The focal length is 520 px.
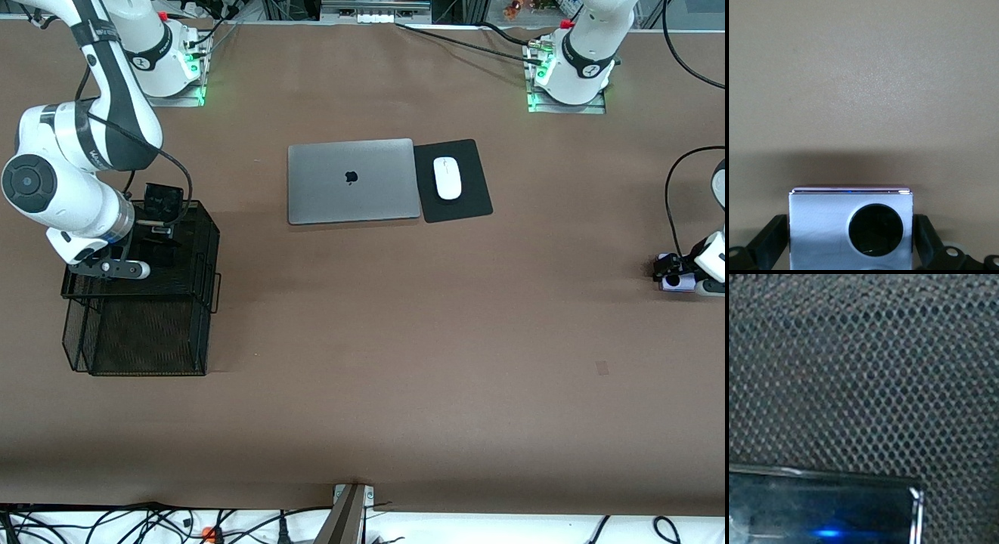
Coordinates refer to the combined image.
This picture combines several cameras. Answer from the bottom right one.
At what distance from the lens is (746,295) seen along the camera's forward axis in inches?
10.82

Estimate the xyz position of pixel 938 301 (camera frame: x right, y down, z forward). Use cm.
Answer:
(3.9, -5.7, 28.2)

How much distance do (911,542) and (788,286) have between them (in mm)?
177

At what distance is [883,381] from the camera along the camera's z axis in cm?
28.7

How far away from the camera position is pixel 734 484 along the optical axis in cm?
13.9

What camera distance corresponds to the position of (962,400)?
293 millimetres

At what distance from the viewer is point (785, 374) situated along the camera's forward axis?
282 mm

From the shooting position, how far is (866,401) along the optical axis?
0.289 metres

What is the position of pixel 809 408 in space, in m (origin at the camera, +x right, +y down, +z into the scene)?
(-0.031, 0.000, 0.288)

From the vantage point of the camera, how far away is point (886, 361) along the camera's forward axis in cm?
28.5

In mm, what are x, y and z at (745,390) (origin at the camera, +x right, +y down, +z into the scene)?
(-66, -10, 283)

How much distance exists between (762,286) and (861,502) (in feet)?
0.557

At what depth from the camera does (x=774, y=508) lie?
0.139 metres

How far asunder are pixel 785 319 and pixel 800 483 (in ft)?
0.512

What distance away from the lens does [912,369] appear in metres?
0.287
